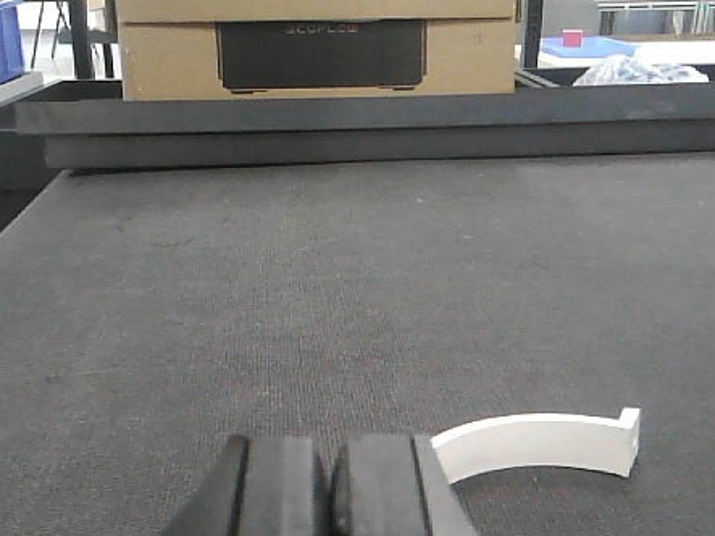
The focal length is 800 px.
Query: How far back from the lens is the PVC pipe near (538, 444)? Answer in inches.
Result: 15.0 in
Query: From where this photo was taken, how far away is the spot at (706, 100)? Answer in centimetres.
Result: 94.4 cm
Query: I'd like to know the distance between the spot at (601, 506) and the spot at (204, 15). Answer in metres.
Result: 0.700 m
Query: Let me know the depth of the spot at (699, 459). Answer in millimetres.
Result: 390 mm
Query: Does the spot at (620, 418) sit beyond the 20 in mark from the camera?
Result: No
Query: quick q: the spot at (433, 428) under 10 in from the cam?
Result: No
